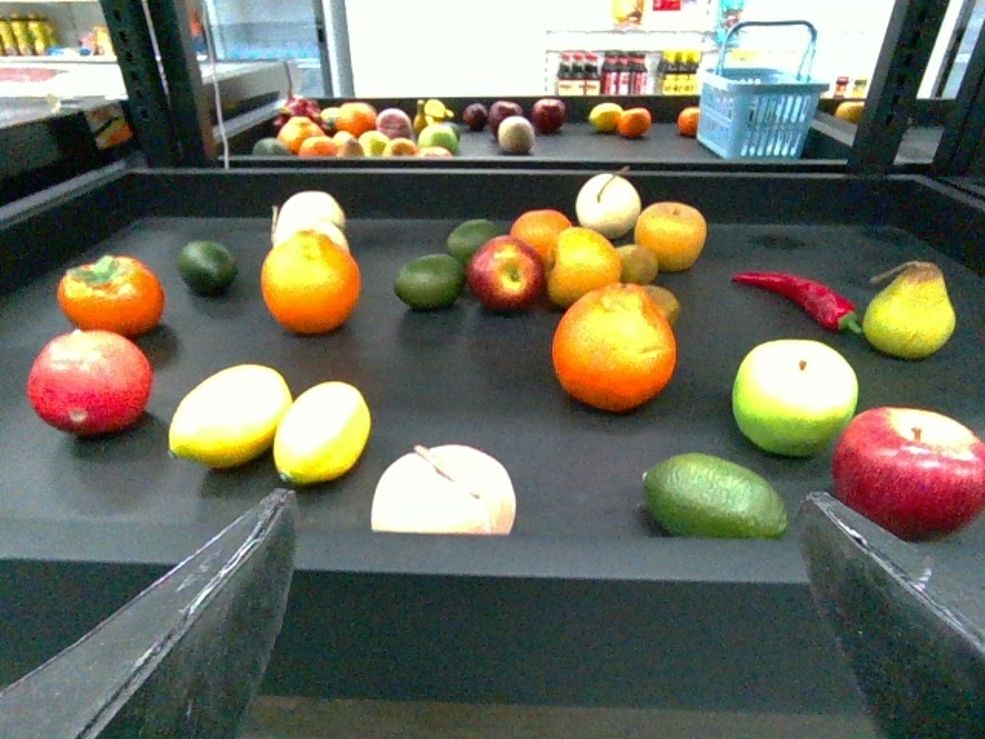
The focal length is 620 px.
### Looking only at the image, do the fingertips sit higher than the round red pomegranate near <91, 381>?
No.

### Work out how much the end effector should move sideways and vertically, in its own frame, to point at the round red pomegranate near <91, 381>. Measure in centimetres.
To line the gripper up with the round red pomegranate near <91, 381> in its own frame, it should move 29.4 centimetres left and 14.9 centimetres down.

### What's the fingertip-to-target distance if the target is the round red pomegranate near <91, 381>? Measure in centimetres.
The gap between the jaw tips and the round red pomegranate near <91, 381> is about 44.3 centimetres.

